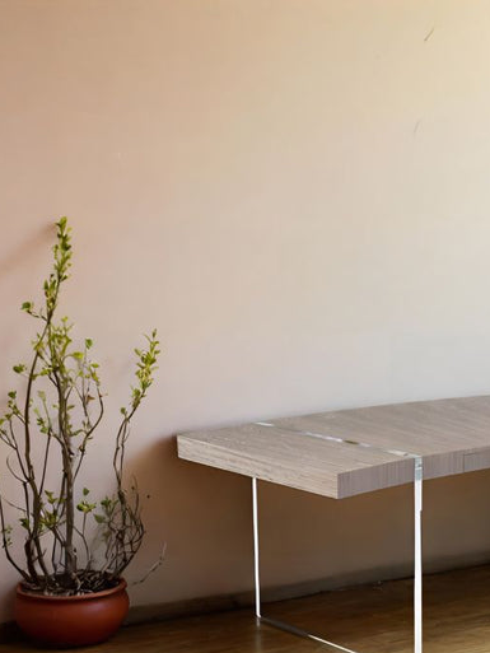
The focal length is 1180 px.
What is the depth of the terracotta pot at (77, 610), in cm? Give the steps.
Edge pixels: (13, 613), (129, 609)
Real size ~ 30.2 cm
Size in the image = sqrt((129 - 13)**2 + (613 - 609)**2) = 116 px
Distance = focal length * real size / size in the image = 1180 * 30.2 / 116 = 307.2 cm
